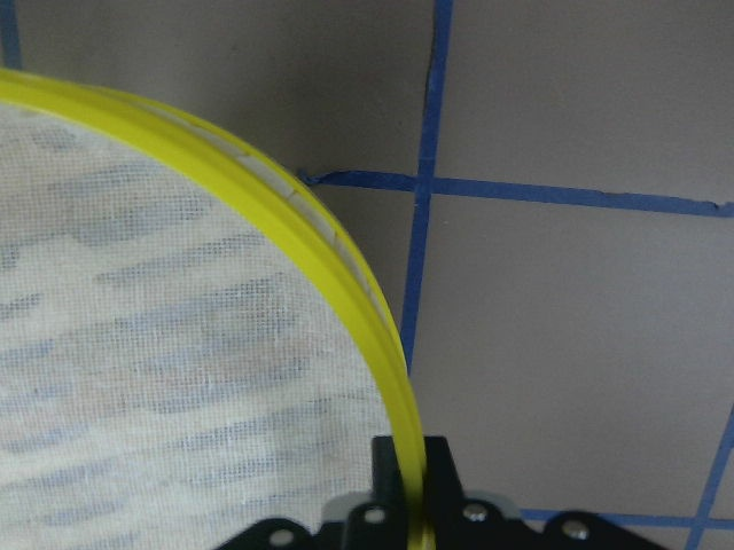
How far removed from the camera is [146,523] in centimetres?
16.8

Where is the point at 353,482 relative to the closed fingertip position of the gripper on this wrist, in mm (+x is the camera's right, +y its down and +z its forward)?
(-17, 6, 6)

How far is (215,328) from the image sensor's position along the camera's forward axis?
0.512ft

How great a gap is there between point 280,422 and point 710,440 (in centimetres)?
35.1

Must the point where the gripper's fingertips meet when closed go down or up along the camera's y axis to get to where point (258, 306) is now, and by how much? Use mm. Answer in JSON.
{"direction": "up", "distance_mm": 50}

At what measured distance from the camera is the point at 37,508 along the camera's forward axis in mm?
164

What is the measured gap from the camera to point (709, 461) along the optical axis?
1.252 ft

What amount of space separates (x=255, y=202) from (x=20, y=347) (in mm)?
95

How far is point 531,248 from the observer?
0.33 metres

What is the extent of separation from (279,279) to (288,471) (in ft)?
0.21

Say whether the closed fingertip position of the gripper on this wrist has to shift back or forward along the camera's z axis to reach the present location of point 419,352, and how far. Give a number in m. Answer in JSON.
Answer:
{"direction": "forward", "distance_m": 0.193}

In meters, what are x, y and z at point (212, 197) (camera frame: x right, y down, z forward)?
(-0.043, -0.020, 0.143)

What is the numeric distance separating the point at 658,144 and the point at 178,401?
29.7cm

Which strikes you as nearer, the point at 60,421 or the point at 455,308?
the point at 60,421

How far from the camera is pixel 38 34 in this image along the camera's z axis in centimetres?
29.2

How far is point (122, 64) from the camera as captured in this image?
0.977ft

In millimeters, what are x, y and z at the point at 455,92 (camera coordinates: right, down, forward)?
(47, -103, 304)

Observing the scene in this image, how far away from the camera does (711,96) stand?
0.30m

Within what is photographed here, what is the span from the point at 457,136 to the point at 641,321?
172 millimetres

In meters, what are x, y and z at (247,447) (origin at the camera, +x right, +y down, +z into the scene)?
(-0.039, 0.055, 0.164)

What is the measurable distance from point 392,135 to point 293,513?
0.21 meters

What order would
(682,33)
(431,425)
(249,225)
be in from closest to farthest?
1. (249,225)
2. (682,33)
3. (431,425)

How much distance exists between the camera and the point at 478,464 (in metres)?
0.38

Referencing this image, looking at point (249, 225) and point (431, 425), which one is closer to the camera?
point (249, 225)

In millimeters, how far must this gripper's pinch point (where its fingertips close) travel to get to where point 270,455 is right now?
44

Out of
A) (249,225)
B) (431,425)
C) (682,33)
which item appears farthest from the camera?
(431,425)

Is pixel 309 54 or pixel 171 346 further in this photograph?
pixel 309 54
